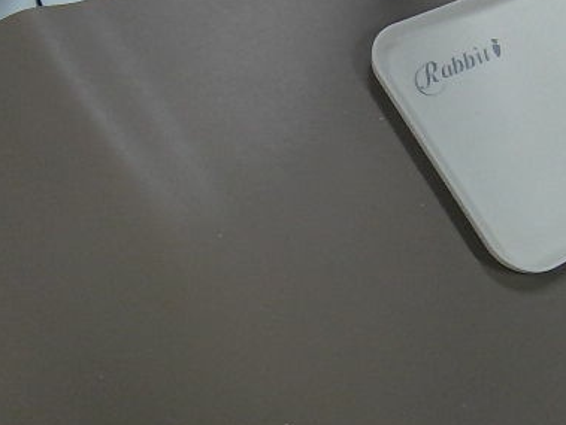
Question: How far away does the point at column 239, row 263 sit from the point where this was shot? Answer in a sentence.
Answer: The camera sees the point at column 239, row 263 at a depth of 46.3 cm.

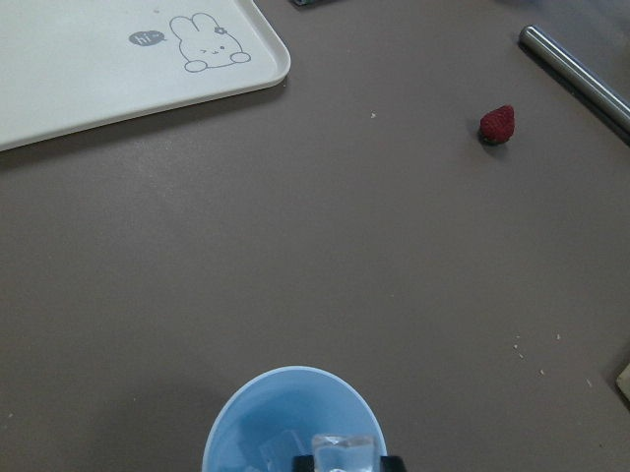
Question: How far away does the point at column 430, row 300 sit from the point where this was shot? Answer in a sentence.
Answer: The camera sees the point at column 430, row 300 at a depth of 33.7 cm.

